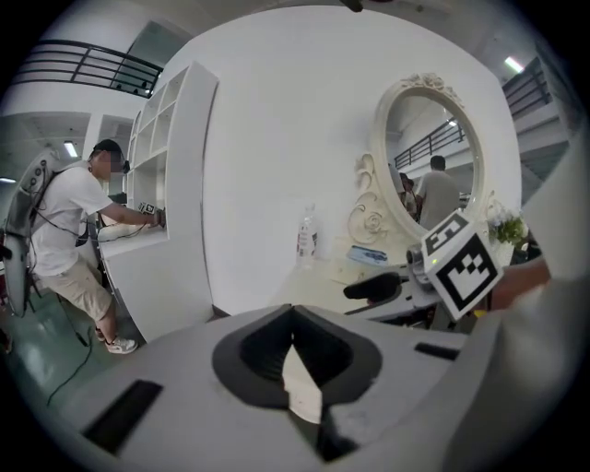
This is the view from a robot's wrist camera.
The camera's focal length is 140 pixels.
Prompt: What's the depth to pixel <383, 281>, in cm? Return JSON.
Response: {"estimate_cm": 18.8}

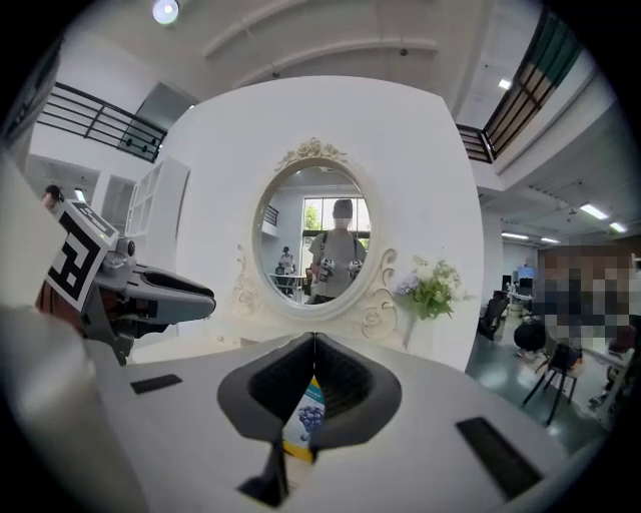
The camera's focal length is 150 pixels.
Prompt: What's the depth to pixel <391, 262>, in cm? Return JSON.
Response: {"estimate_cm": 45.7}

